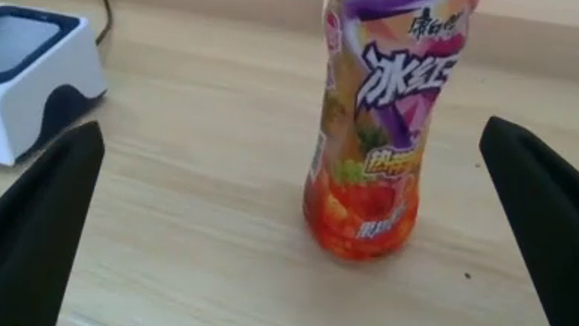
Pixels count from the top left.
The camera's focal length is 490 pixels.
Which is further off, the spot at 344,205 or the tea bottle seen at 397,81?
The spot at 344,205
Which is further off, the spot at 418,247 or the spot at 163,144?
The spot at 163,144
Which is further off, the spot at 217,8 or the spot at 129,123?
The spot at 217,8
Which is further off, the spot at 338,114 or the spot at 213,165?
The spot at 213,165
How far does the tea bottle seen at 397,81 sit from the spot at 129,123 in centimeters?
24.4 centimetres
